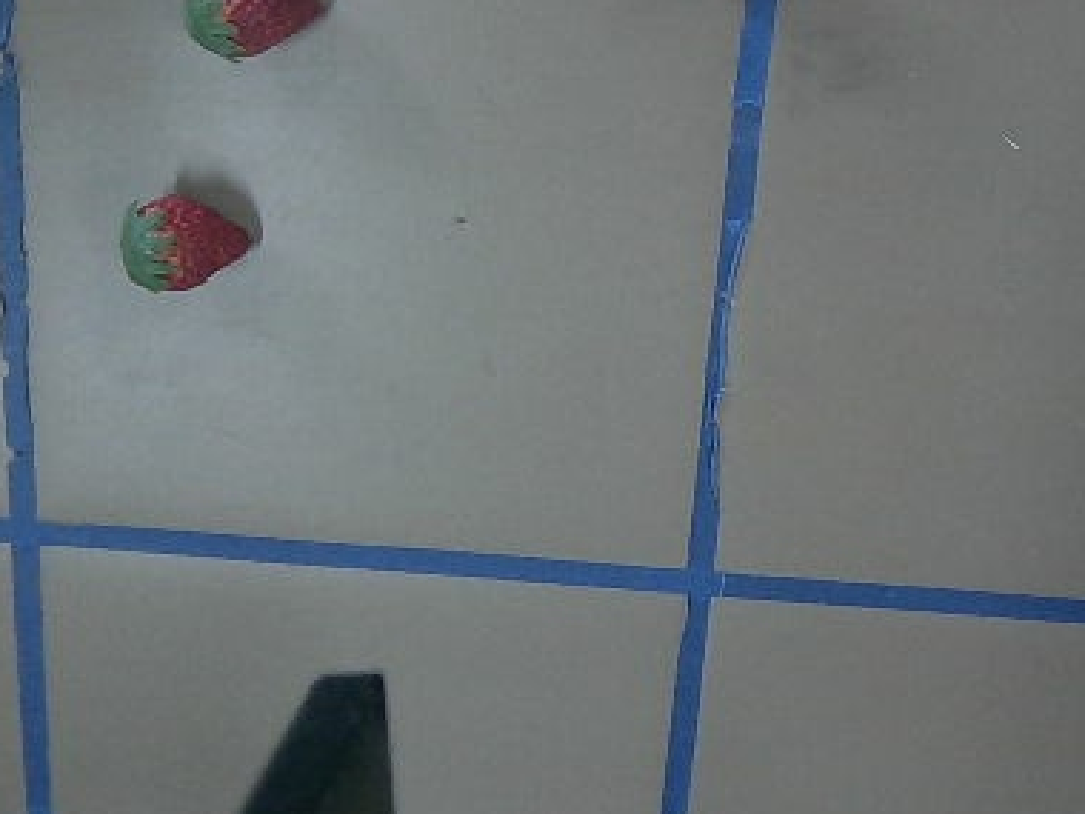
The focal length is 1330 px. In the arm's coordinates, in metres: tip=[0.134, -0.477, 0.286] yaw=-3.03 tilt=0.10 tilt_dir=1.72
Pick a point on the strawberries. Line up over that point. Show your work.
Strawberries: pixel (255, 4)
Going straight down, the gripper lands at: (724, 223)
Error right in the picture ≈ -0.139 m
Error up in the picture ≈ 0.077 m
Picture right, in the arm's axes = (cos(yaw), sin(yaw)) = (cos(-3.03), sin(-3.03)) = (-0.994, -0.111)
Picture up, in the arm's axes = (-sin(yaw), cos(yaw)) = (0.111, -0.994)
Move = error right · picture right + error up · picture up = -0.139 · (-0.994, -0.111) + 0.077 · (0.111, -0.994) = (0.147, -0.061) m
Goal = tip + move = (0.134, -0.477) + (0.147, -0.061) = (0.281, -0.538) m
Distance to move = √(0.147² + (-0.061)²) = 0.159 m
Lined up to begin with (within 0.02 m)? 0.159 ≥ 0.02, so no
